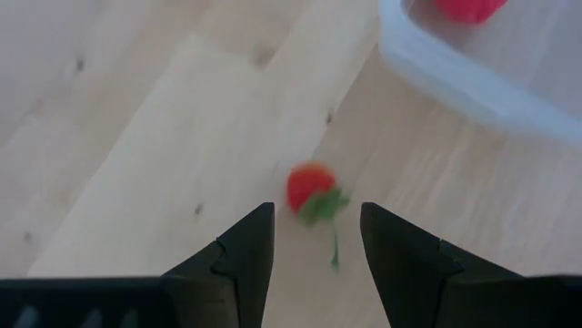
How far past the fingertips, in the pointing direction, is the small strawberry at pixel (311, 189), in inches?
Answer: 1.3 in.
